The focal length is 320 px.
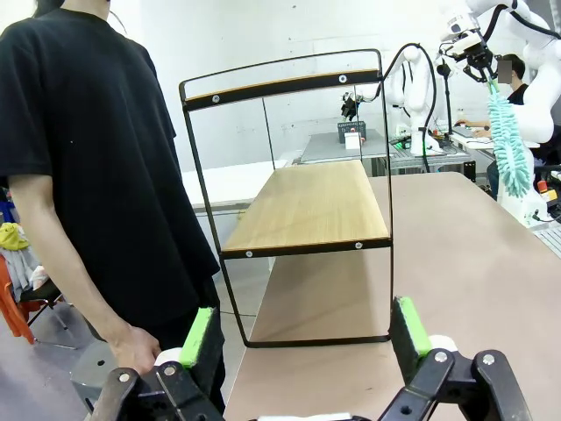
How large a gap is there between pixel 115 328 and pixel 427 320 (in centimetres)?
47.2

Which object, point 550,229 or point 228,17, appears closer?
point 550,229

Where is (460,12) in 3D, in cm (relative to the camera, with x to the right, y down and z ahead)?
(48.4, -54.9, 63.4)

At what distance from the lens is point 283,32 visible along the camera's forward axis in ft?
10.145

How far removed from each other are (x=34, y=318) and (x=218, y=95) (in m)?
2.336

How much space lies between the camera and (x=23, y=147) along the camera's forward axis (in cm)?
29.5

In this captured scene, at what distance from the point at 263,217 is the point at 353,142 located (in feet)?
5.811

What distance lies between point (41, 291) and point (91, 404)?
109.5 cm

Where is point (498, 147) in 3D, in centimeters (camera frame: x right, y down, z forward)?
(46.4, -14.5, 55.9)

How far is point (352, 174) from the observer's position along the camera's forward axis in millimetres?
588

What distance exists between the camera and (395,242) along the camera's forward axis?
64.7 centimetres

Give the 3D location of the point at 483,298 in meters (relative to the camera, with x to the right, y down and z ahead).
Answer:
(0.323, 0.133, 0.426)

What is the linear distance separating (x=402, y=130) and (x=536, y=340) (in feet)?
7.604

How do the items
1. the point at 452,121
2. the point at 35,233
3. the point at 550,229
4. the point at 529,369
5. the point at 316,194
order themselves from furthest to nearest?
1. the point at 452,121
2. the point at 550,229
3. the point at 316,194
4. the point at 35,233
5. the point at 529,369

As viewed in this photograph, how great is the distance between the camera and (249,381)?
14.48 inches

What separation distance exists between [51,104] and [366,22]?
3475 mm

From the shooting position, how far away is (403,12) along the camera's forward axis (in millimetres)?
2818

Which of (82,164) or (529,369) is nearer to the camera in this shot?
(529,369)

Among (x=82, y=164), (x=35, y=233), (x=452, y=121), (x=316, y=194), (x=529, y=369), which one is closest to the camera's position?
(x=529, y=369)

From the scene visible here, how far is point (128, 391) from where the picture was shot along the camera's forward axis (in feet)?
0.266

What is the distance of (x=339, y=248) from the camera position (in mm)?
350

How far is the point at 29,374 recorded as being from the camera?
4.306 feet
